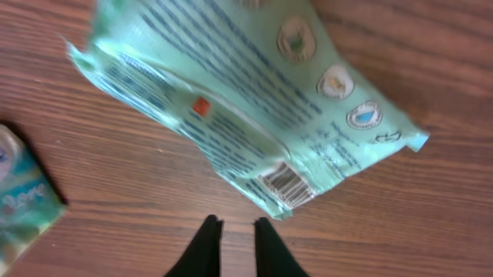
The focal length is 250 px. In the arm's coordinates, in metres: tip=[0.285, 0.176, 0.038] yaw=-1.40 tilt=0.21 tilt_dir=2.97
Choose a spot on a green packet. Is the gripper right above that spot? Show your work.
Green packet: pixel (31, 206)
Spot straight below the gripper: (250, 153)
Error right in the picture: about -0.128 m
Error up in the picture: about -0.034 m
Picture right, in the arm's axes = (cos(yaw), sin(yaw)) = (cos(-1.40), sin(-1.40)) = (0.170, -0.985)
Picture up, in the arm's axes = (-sin(yaw), cos(yaw)) = (0.985, 0.170)
Move = error right * picture right + error up * picture up = -0.128 * (0.170, -0.985) + (-0.034) * (0.985, 0.170) = (-0.055, 0.120) m
New position = tip + move = (0.285, 0.176) + (-0.055, 0.120) = (0.230, 0.296) m
Length of the move = sqrt((-0.055)^2 + 0.120^2) = 0.132 m
Lined up (within 0.02 m)? 0.132 >= 0.02, so no
